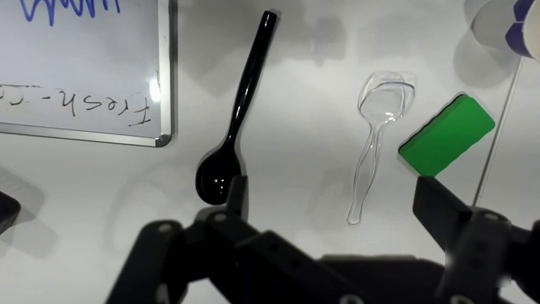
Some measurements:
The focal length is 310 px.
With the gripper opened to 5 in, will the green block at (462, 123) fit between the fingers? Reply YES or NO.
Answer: YES
